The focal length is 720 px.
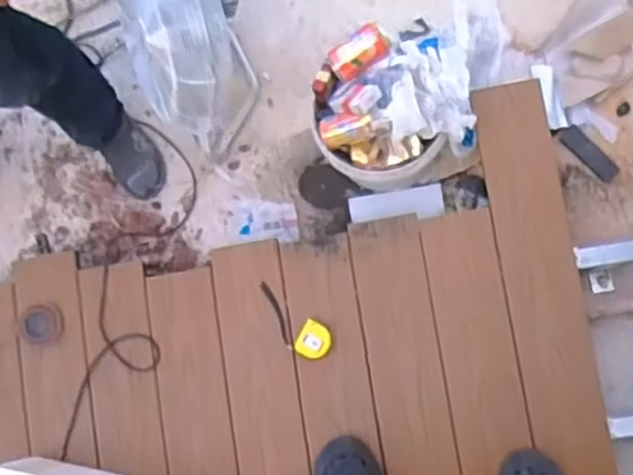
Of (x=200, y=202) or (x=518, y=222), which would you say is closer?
(x=518, y=222)

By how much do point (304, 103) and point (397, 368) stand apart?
62.3 cm

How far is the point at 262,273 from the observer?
1.42m

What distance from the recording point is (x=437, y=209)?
1.50 m

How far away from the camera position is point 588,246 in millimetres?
1424

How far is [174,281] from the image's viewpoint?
144.4 cm

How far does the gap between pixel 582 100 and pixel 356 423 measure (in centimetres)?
80.0

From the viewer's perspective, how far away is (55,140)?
166.6 centimetres

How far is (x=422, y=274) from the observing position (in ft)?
4.52

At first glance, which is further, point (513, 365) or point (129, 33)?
point (129, 33)

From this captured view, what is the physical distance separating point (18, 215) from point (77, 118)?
0.35 metres

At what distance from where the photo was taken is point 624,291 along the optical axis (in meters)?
1.39

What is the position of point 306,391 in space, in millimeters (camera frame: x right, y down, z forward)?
(-18, 297, 1377)

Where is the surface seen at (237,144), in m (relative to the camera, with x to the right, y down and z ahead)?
(-0.171, -0.202, 1.590)

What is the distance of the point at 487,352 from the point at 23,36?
96.8 centimetres

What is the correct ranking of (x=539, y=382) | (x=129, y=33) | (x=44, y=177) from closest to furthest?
(x=539, y=382) → (x=129, y=33) → (x=44, y=177)

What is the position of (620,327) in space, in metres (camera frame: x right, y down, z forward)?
(0.603, 0.178, 1.394)

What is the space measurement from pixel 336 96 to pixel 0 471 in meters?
0.92

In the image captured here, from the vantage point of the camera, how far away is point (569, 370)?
1312mm

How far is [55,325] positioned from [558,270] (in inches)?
39.29

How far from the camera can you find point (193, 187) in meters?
1.61

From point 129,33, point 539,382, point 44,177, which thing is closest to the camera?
point 539,382

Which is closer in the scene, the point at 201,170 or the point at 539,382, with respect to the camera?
the point at 539,382
